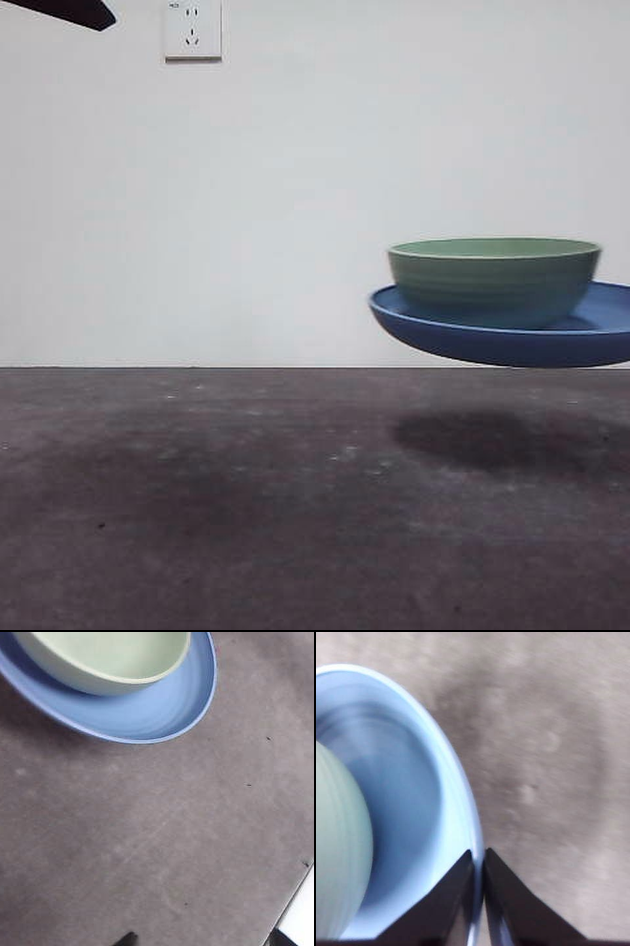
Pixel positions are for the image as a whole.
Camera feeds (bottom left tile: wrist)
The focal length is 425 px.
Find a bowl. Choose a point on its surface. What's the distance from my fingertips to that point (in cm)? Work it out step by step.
Where the fingertips would meet: pixel (209, 943), depth ≈ 12.3 cm
Bowl: pixel (100, 648), depth ≈ 40.4 cm
Ahead = object depth − fingertip depth = 40.4 − 12.3 = 28.1 cm
Right of the fingertips ≈ -10.0 cm
Down from the fingertips ≈ -21.2 cm
Straight-line distance = √(ahead² + right² + down²) = √(28.1² + (-10.0)² + (-21.2)²) = 36.6 cm
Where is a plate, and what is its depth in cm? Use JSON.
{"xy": [153, 705], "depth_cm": 39.6}
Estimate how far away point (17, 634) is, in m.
0.312
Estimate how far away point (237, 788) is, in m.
0.463
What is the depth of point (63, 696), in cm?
35.3
